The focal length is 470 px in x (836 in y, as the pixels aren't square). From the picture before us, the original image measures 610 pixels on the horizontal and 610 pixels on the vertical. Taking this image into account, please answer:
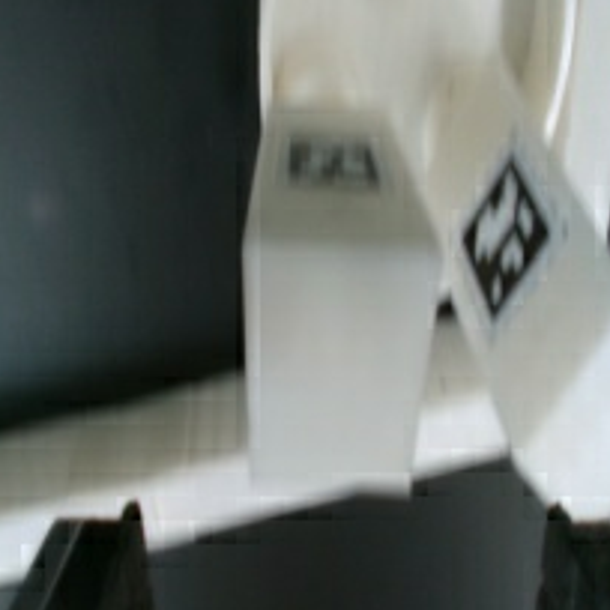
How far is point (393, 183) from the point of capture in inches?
4.06

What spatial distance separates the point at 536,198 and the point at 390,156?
50 mm

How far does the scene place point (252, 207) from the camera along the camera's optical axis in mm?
91

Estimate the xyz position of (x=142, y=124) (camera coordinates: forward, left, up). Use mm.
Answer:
(183, 63, 39)

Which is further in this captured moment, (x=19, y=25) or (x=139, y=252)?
(x=139, y=252)

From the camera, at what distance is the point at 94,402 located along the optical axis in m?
0.227

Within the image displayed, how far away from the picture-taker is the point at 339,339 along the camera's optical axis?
0.090 meters

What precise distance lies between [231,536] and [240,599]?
3.2cm

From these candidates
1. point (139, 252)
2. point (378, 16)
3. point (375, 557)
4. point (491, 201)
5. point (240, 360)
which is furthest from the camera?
point (375, 557)

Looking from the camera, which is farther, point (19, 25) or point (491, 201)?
point (19, 25)

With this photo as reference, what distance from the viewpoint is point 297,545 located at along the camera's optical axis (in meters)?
0.268

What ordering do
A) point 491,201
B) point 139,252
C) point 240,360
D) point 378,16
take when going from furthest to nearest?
point 240,360 → point 139,252 → point 378,16 → point 491,201

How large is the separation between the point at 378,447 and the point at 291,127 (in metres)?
0.053

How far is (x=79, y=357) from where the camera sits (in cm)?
21.7

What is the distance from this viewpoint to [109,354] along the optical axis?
21.8 cm

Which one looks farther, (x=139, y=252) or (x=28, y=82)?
(x=139, y=252)

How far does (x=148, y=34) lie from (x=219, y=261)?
5.9 cm

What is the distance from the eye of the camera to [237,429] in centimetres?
20.9

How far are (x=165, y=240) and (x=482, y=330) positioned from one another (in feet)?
0.422

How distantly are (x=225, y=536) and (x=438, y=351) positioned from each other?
0.427 ft

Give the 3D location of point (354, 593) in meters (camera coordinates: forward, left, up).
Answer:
(0.285, -0.030, -0.098)

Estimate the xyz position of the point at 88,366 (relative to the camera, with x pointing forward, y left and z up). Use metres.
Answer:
(0.219, 0.099, -0.016)

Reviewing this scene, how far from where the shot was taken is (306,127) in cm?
12.5
